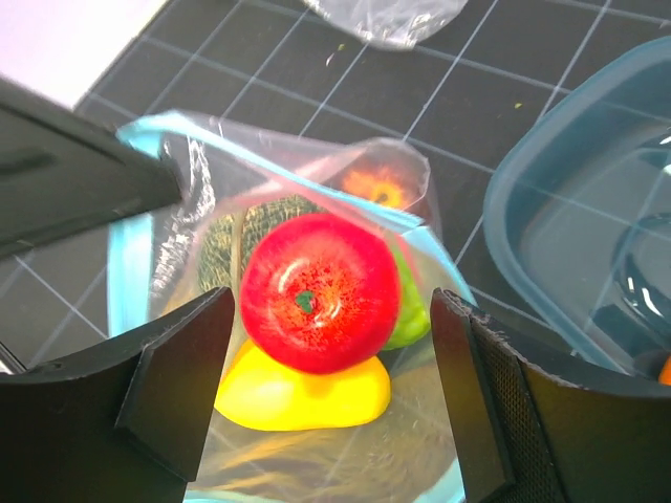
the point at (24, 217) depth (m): 0.113
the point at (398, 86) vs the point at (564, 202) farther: point at (398, 86)
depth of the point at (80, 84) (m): 0.557
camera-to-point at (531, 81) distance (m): 0.400
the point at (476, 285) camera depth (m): 0.341
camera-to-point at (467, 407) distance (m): 0.109
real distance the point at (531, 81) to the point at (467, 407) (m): 0.390
